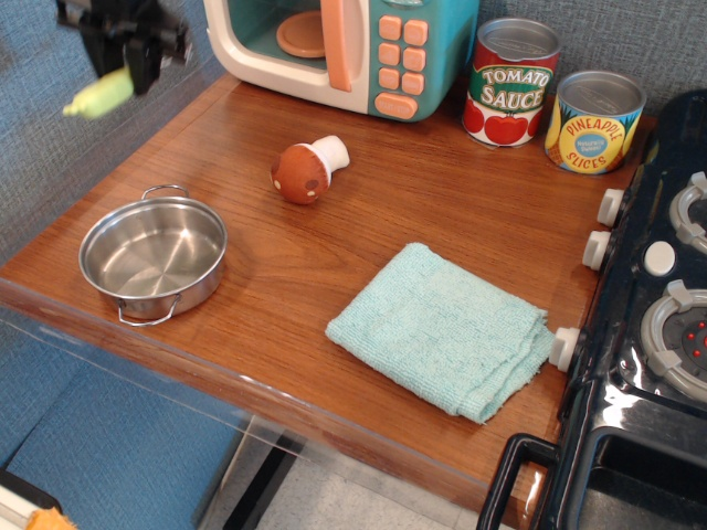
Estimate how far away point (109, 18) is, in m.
0.462
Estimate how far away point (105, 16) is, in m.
0.463
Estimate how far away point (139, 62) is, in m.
0.483
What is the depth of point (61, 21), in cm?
49.0
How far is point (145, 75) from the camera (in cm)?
49.3
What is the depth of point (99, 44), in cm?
48.6
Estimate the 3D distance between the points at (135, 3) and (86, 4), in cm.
3.5
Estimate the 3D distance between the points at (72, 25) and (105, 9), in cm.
4.5
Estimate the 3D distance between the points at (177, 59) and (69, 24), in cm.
8.5
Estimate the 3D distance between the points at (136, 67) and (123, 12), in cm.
4.2
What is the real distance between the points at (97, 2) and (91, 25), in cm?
2.4
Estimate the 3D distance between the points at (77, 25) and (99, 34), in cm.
2.1
